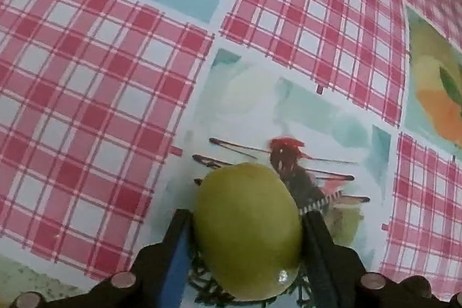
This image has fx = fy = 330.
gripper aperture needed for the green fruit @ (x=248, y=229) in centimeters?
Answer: Measured across, the green fruit @ (x=248, y=229) comes to 3.5 centimeters.
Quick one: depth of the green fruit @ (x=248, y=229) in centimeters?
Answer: The green fruit @ (x=248, y=229) is at a depth of 10.0 centimeters.
